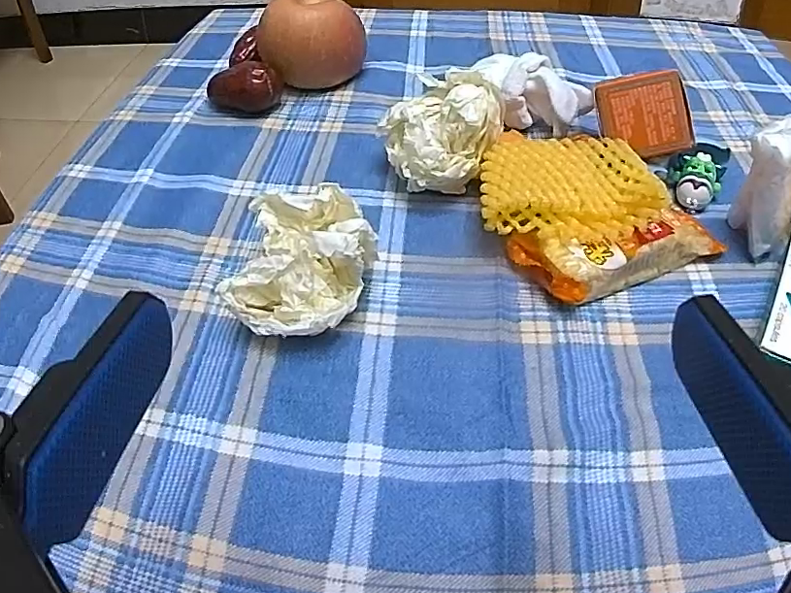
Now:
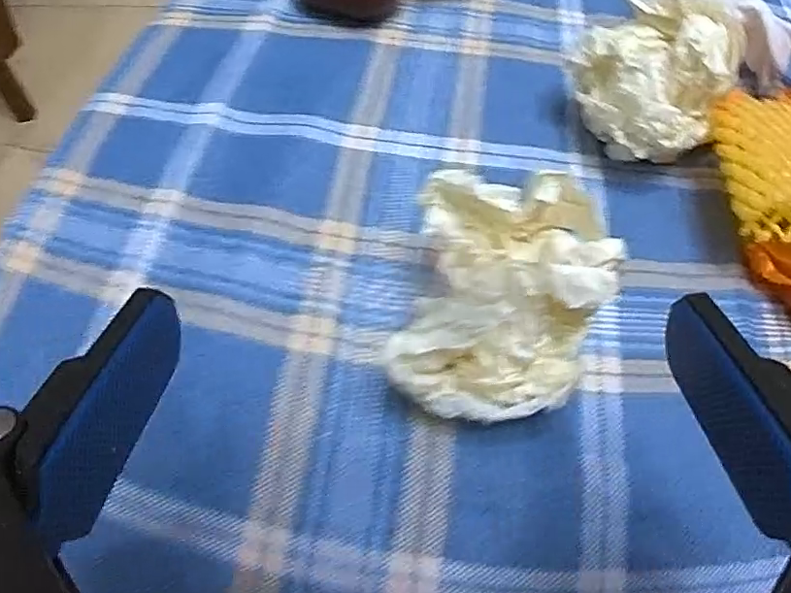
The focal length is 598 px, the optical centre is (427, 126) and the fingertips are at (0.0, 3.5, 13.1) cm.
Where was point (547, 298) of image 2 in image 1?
[315, 253]
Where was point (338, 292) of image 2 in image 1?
[213, 277]
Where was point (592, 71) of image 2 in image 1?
[394, 131]
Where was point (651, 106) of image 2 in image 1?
[423, 148]
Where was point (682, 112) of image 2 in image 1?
[451, 151]
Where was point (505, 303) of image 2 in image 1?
[287, 255]
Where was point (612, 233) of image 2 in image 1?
[406, 240]
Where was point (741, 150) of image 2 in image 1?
[491, 173]
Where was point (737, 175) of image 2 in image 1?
[485, 190]
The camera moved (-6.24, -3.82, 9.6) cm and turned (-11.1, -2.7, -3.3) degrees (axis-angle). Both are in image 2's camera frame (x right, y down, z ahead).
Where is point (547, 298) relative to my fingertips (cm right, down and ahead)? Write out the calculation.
Match in image 1: (315, 253)
Lens distortion: small
With the camera's turn undone = (315, 253) rotated by (11.1, 2.7, 3.3) degrees = (342, 129)
Shift in x = 342 - 547 = -205 px
Pixels from centre = 342 - 427 = -85 px
Depth = (focal length * move right - pixels from centre * move ahead) / shift = (598 * (-6.24) - (-85) * 9.6) / (-205) = (-3731.52 - (-816)) / (-205) = -2915.52 / (-205) = 14.2 cm
Right of the camera ~ 3.0 cm
Down from the camera ~ 4.3 cm
From the fingertips = (right, down, depth) - fingertips = (3.0, 4.3, 14.2) - (0.0, 3.5, 13.1) = (3.0, 0.8, 1.1) cm
Between the fingers? maybe
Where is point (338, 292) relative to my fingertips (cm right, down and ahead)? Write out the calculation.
Match in image 1: (213, 277)
Lens distortion: large, but it has little effect on this depth
With the camera's turn undone = (213, 277) rotated by (11.1, 2.7, 3.3) degrees = (245, 146)
Shift in y = 146 - 292 = -146 px
Pixels from centre = 146 - 126 = 20 px
Depth = (focal length * move down - pixels from centre * move ahead) / shift = (598 * (-3.82) - 20 * 9.6) / (-146) = (-2284.36 - 192) / (-146) = -2476.36 / (-146) = 17.0 cm
Right of the camera ~ -2.6 cm
Down from the camera ~ 4.9 cm
From the fingertips = (right, down, depth) - fingertips = (-2.6, 4.9, 17.0) - (0.0, 3.5, 13.1) = (-2.6, 1.4, 3.9) cm
Between the fingers? no
